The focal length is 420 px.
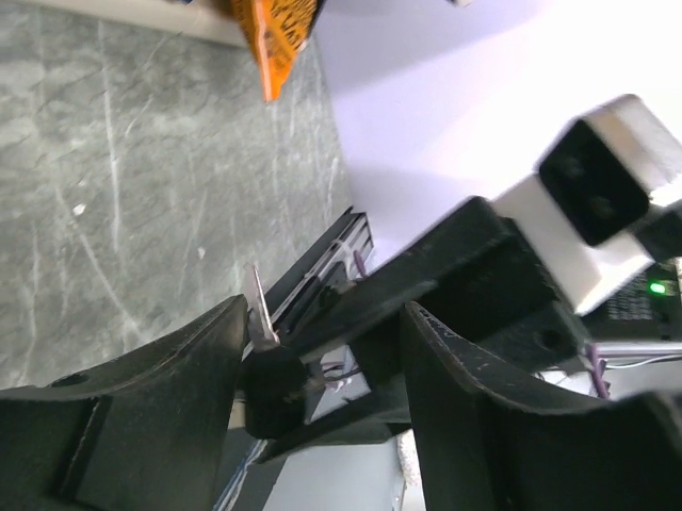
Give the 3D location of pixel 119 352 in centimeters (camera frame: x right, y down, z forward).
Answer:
(-13.3, 5.7, 25.0)

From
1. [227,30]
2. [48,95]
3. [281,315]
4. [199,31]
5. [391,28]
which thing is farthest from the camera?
[391,28]

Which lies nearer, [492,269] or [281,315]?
[492,269]

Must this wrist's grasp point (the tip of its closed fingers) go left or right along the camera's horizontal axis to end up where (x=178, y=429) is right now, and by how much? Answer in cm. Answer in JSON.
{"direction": "left", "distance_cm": 2.9}

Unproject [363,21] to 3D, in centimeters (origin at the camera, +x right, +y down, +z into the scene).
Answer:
(3.8, -37.2, 65.2)

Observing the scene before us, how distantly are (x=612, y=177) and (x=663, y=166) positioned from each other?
14mm

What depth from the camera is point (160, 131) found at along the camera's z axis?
0.990ft

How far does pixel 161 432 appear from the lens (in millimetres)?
81

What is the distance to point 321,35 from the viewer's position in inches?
26.51

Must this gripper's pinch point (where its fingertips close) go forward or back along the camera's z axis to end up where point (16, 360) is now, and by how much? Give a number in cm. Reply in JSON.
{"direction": "forward", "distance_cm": 4.6}

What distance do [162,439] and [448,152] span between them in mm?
688

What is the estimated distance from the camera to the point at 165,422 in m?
0.083

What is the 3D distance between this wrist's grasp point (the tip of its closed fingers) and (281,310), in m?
0.308

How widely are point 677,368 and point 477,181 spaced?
1.490 feet

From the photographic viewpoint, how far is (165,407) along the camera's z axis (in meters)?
0.083

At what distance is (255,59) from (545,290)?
284mm

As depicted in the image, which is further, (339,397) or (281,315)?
(339,397)

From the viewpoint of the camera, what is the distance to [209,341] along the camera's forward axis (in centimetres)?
10.9

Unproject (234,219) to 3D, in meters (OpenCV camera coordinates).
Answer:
(-0.096, -0.035, 0.381)

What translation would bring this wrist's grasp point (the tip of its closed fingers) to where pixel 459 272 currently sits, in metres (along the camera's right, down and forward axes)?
(0.056, -0.012, 0.023)

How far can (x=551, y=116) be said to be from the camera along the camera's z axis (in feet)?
2.085

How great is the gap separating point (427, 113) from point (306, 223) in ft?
1.005

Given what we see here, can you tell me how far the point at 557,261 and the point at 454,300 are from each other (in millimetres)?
44

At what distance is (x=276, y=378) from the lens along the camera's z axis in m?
0.146

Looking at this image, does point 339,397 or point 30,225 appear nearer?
point 30,225

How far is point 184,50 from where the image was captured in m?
0.336

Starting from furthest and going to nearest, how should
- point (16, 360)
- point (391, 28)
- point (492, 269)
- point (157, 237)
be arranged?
1. point (391, 28)
2. point (157, 237)
3. point (16, 360)
4. point (492, 269)
